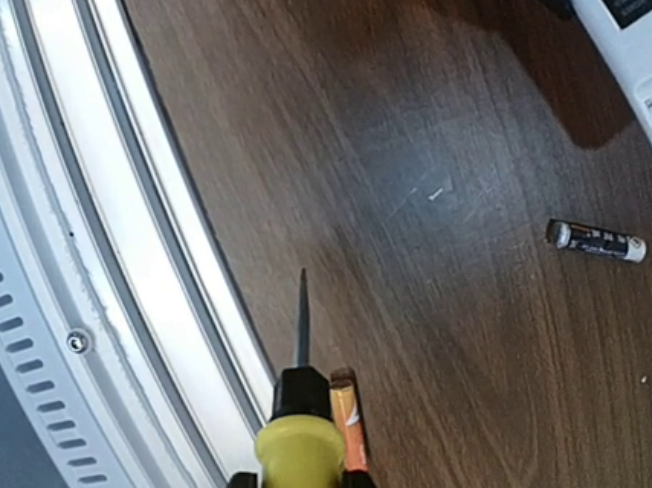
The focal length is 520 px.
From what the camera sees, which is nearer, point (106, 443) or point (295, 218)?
point (295, 218)

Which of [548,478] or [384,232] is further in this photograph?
[548,478]

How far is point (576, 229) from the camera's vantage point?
18.7 cm

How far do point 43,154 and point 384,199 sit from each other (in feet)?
0.464

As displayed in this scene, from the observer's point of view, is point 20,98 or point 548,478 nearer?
point 20,98

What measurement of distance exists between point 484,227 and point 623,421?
0.123 m

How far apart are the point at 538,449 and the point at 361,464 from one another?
8.2 cm

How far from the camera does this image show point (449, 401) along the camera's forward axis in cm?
21.0

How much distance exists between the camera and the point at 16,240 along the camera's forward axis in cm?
20.0

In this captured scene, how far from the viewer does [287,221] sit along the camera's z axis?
0.646ft

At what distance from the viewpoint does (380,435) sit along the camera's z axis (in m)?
0.214

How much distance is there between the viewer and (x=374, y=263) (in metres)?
0.199

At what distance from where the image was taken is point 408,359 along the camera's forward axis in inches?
8.12

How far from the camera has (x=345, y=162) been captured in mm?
191

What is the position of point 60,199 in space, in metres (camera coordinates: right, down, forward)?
(-0.111, -0.018, 0.197)

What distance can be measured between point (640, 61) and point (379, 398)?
0.160 meters

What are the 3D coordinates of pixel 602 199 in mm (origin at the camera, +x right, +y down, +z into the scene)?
(112, -17, 190)

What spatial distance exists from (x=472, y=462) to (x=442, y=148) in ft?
0.457

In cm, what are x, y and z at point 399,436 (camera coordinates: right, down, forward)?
(3.2, 8.4, 21.4)

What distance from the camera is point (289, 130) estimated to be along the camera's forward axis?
19.0cm

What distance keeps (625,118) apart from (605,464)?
0.532ft
